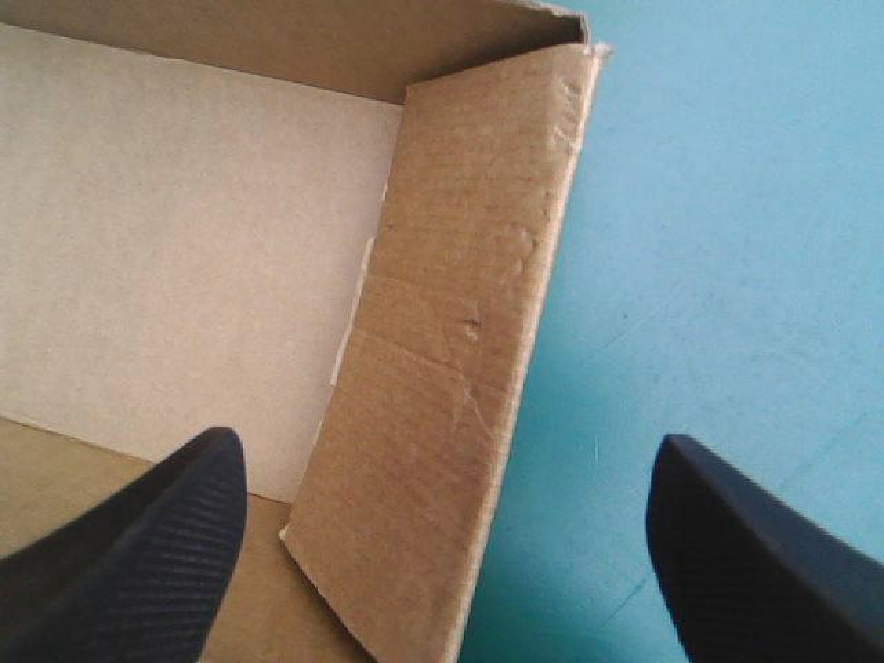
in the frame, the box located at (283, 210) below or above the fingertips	above
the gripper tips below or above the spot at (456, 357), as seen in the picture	below
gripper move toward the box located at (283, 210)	left: 70 mm, then up: 4 mm, then forward: 189 mm
